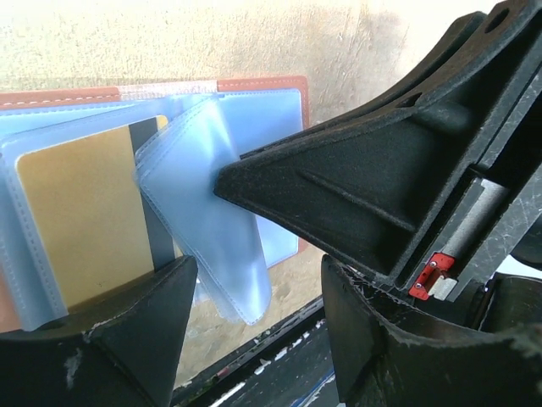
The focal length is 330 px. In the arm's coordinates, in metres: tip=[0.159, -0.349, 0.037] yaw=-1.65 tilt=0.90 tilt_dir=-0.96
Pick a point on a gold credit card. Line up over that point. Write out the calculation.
Gold credit card: pixel (104, 237)
Going straight down, the gripper lands at: (235, 251)
Gap right in the picture ≈ -0.054 m
Gap up in the picture ≈ 0.020 m
Picture right, in the arm's axes = (cos(yaw), sin(yaw)) = (cos(-1.65), sin(-1.65)) = (-0.079, -0.997)
Picture up, in the arm's axes = (-sin(yaw), cos(yaw)) = (0.997, -0.079)
Move = gap right · picture right + gap up · picture up = -0.054 · (-0.079, -0.997) + 0.020 · (0.997, -0.079) = (0.024, 0.052) m
New position = tip + move = (0.159, -0.349) + (0.024, 0.052) = (0.183, -0.297) m
Length of the move = √(0.024² + 0.052²) = 0.057 m
Already lined up (within 0.02 m)? 0.057 ≥ 0.02, so no
